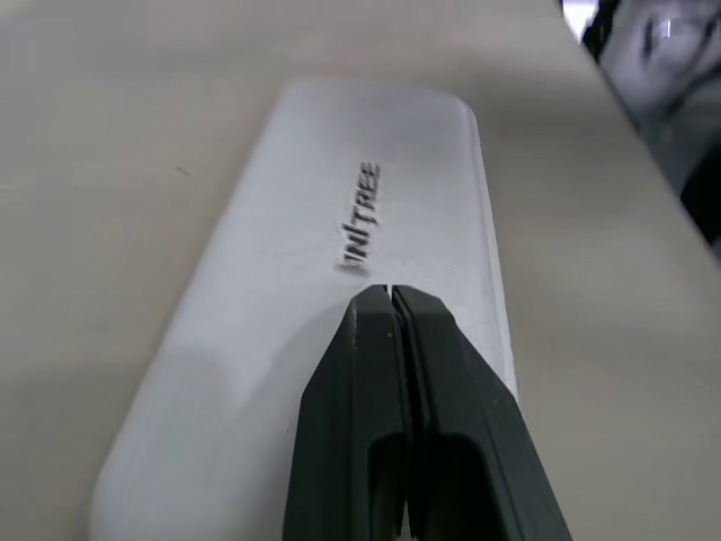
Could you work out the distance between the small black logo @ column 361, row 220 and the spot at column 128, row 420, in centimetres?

~7.4 centimetres

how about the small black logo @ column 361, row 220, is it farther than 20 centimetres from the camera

no

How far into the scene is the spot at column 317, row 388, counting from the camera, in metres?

Around 0.066 metres.

